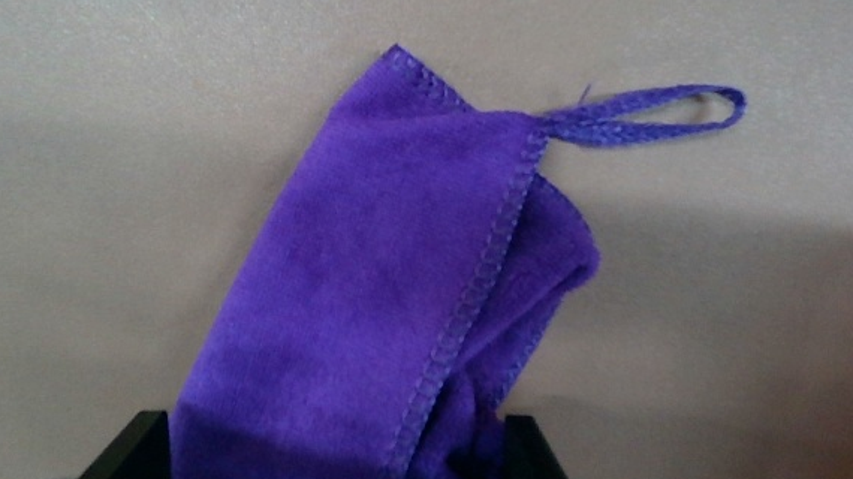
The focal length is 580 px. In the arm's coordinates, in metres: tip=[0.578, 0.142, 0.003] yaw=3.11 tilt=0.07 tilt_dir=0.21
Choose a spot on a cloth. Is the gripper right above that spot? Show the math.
Cloth: pixel (392, 349)
Spot straight below the gripper: (342, 427)
Error right in the image ≈ 0.015 m
Error up in the image ≈ 0.030 m
Image right, in the arm's axes = (cos(yaw), sin(yaw)) = (cos(3.11), sin(3.11)) = (-1.000, 0.032)
Image up, in the arm's axes = (-sin(yaw), cos(yaw)) = (-0.032, -1.000)
Move = error right × image right + error up × image up = 0.015 × (-1.000, 0.032) + 0.030 × (-0.032, -1.000) = (-0.016, -0.030) m
Goal = tip + move = (0.578, 0.142) + (-0.016, -0.030) = (0.562, 0.112) m
Distance to move = √((-0.016)² + (-0.030)²) = 0.034 m
Lined up (within 0.02 m)? 0.034 ≥ 0.02, so no
